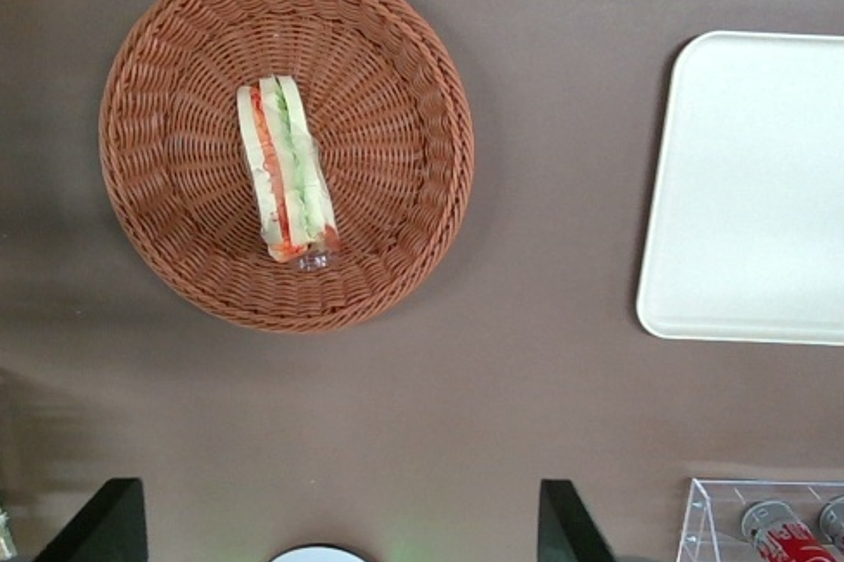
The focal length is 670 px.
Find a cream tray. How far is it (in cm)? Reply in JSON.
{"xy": [808, 197], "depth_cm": 57.9}
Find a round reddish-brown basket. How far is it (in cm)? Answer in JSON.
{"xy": [393, 95], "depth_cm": 54.7}
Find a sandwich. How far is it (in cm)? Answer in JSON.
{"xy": [286, 173], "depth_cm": 48.9}
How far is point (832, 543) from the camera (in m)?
0.658
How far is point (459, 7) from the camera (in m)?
0.540
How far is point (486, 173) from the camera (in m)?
0.581
